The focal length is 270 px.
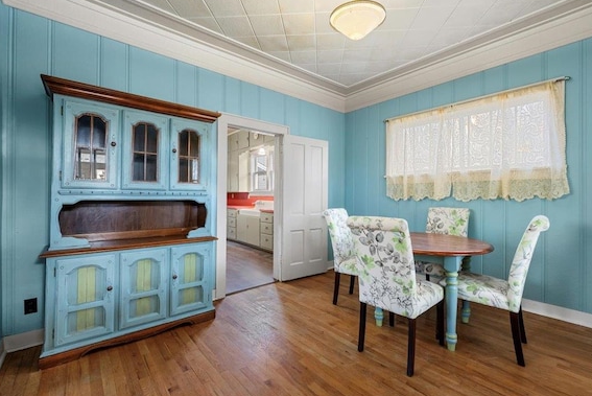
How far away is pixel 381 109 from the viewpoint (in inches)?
164

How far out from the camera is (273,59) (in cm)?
338

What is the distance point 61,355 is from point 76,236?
87 cm

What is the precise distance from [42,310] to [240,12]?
10.0 ft

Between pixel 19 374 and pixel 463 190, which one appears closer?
pixel 19 374

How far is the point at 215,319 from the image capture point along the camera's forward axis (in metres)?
2.73

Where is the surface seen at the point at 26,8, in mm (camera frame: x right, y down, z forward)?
(-2129, -1502, 2198)

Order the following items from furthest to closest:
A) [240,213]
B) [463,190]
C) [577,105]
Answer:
[240,213]
[463,190]
[577,105]

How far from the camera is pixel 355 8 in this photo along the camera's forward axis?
1829mm

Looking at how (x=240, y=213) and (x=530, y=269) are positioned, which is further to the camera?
(x=240, y=213)

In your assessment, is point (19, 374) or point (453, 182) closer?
point (19, 374)

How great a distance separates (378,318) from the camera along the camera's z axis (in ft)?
8.33

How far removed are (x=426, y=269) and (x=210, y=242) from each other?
2117 millimetres

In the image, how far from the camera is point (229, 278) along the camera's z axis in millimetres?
3973

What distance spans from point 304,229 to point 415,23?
286cm

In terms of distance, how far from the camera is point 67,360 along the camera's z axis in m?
2.03

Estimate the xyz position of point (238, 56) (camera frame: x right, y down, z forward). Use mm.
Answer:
(-695, -1727, 3296)

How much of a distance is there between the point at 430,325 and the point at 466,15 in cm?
293

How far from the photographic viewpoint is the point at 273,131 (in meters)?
3.76

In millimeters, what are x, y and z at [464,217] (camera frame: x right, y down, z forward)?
(1945, 225, 3052)

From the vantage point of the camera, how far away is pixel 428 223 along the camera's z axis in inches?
132

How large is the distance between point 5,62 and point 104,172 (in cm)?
107

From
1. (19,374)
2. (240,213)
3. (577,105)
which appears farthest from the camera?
(240,213)
